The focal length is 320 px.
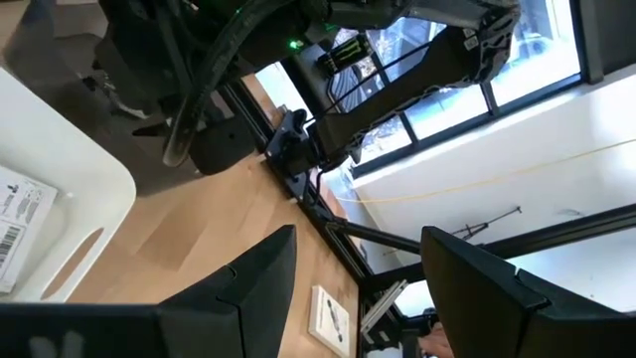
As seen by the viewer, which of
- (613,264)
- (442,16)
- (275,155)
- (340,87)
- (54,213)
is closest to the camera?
(54,213)

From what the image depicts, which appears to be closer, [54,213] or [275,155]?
[54,213]

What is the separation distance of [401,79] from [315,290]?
0.383 meters

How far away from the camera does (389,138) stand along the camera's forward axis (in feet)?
12.083

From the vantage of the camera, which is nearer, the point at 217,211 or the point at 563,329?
the point at 563,329

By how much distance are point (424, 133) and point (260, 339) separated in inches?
146.20

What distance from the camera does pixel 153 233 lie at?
1.124 ft

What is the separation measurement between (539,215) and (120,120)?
3907 millimetres

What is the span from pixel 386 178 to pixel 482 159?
1.004m

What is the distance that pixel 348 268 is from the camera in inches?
29.67

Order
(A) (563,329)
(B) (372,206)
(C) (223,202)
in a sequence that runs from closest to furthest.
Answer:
(A) (563,329)
(C) (223,202)
(B) (372,206)

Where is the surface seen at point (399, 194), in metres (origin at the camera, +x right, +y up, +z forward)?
(0.894, -0.133, 3.640)

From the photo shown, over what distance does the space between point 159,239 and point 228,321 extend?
0.336 metres

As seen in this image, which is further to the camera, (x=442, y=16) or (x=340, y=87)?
(x=340, y=87)

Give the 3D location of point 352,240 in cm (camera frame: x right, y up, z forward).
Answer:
(7.7, -14.2, 79.4)

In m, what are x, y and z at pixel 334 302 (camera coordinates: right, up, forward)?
(0.026, -0.227, 0.608)

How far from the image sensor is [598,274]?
9.106ft

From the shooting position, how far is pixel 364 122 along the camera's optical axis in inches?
20.30

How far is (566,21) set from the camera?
9.233 feet

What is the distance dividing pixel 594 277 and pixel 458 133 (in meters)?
1.768

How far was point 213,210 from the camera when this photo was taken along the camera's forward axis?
17.15 inches

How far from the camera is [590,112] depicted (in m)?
2.862

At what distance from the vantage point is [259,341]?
0.222ft
